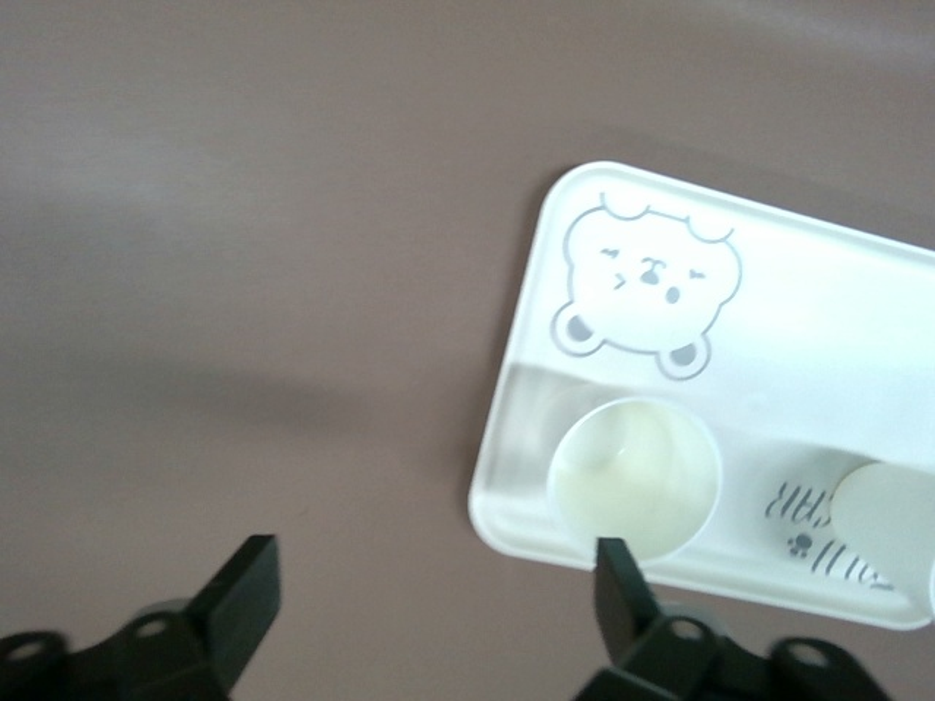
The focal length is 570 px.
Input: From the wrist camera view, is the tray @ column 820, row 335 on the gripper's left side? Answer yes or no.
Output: No.
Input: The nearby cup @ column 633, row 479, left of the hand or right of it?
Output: Right.
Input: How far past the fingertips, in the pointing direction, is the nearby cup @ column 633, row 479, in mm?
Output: Around 159 millimeters.
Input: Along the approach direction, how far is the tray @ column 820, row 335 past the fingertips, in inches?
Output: Around 6.5 inches.
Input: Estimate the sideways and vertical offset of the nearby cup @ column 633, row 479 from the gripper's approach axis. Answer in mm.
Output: Right: 102 millimeters, then down: 22 millimeters.
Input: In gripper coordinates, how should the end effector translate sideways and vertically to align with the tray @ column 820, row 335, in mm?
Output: Right: 210 millimeters, then up: 61 millimeters.
